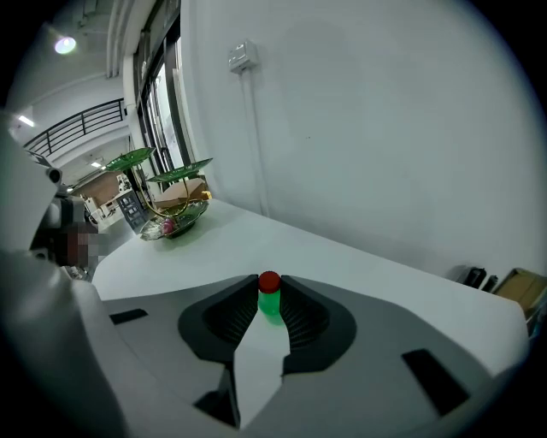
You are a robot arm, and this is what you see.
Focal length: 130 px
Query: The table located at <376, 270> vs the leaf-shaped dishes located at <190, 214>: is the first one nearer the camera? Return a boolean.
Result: true
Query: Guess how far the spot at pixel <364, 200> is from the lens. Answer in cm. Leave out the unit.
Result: 29
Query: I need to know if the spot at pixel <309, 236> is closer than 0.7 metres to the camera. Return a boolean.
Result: true
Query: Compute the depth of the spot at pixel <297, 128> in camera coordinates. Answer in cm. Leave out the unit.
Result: 30
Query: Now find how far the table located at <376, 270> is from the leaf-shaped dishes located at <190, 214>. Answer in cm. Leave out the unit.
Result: 54
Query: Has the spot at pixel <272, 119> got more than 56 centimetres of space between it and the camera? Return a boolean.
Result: false
